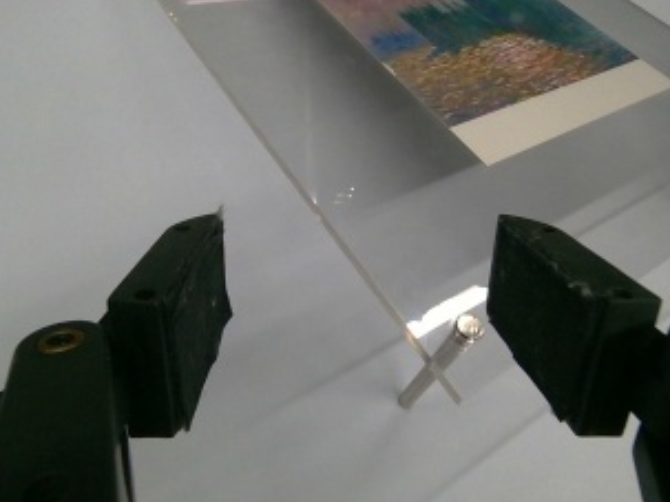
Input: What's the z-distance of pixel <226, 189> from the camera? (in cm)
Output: 21.4cm
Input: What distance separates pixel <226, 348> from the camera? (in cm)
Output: 18.3cm
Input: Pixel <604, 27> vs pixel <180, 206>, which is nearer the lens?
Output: Pixel <180, 206>
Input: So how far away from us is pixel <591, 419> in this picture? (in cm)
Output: 7.8cm
